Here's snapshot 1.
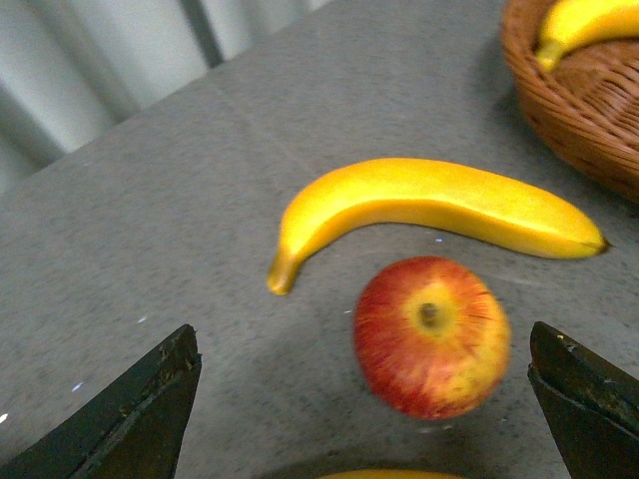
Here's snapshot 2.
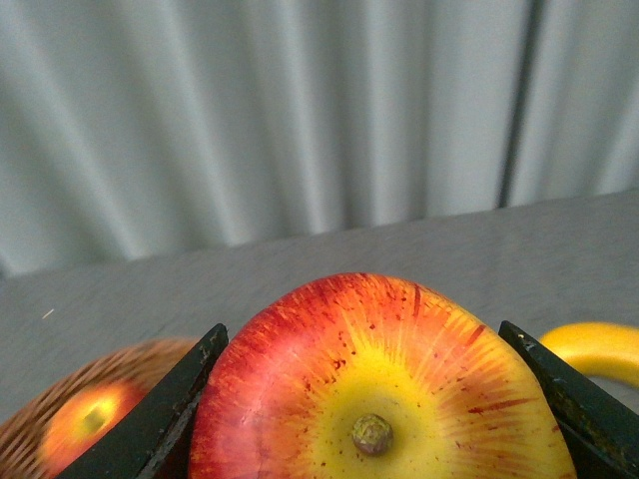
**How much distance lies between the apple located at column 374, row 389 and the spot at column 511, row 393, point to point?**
Approximately 2.4 cm

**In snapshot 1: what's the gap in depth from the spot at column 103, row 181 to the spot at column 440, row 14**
Approximately 6.0 cm

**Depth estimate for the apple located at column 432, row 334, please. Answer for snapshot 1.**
Approximately 16.2 cm

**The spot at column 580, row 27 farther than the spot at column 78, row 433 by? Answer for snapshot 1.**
Approximately 21.5 cm

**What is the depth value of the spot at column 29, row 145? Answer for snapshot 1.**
Approximately 35.2 cm

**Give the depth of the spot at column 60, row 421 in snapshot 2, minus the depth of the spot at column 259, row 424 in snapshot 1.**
3.3 cm

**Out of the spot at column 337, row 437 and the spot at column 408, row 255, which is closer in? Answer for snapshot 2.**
The spot at column 337, row 437

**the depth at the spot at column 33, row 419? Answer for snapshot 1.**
Approximately 23.1 cm

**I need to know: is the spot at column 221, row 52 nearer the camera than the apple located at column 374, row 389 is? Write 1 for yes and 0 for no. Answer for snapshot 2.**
0

